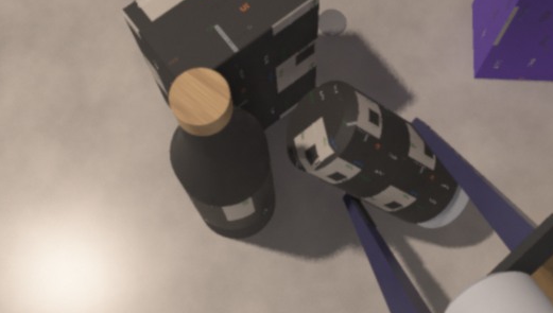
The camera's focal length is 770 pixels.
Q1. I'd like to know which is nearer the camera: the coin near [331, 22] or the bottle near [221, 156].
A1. bottle

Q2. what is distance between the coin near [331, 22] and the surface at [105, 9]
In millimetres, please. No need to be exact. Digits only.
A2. 191

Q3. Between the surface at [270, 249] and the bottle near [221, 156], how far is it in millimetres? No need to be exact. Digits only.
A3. 179

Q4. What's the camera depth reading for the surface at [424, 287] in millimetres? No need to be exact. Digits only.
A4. 578

